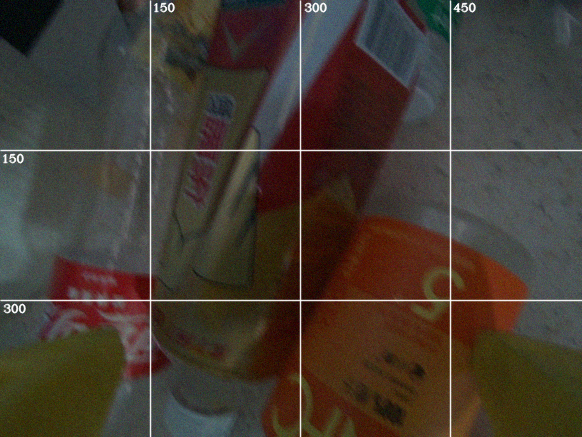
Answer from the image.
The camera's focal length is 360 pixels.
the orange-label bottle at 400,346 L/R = right
